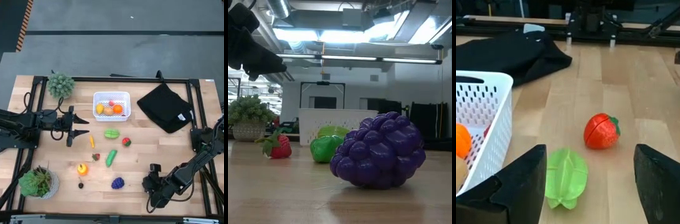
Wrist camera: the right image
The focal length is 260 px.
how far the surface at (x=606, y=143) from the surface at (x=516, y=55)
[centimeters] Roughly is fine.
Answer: 28 cm
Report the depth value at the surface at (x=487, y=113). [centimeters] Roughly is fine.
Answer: It's 35 cm away.
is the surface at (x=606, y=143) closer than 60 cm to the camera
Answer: Yes.
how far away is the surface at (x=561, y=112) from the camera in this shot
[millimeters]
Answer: The depth is 402 mm.
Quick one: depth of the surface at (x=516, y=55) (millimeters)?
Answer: Maybe 501 mm.
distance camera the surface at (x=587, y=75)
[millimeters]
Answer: The camera is 506 mm from the surface at (x=587, y=75).
